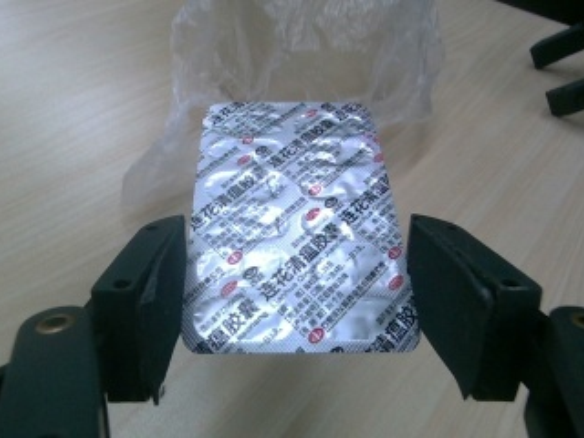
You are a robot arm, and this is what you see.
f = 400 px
- So how far is the blister pack at (x=296, y=223) from the point at (x=376, y=214)? No need to be exact.
- Approximately 2 centimeters
- So how far is the point at (x=583, y=145) from the point at (x=573, y=298)? No need to be exact.
- Approximately 16 centimeters
- So how far is the point at (x=30, y=190) from the point at (x=469, y=285)? No need to be exact.
- Approximately 23 centimeters
- So how far is the point at (x=81, y=285) from the point at (x=190, y=362)? No need to be exact.
- Approximately 7 centimeters
- How far away does the point at (x=81, y=285) sit from the point where this was shot? No need to be exact.
- Approximately 18 centimeters
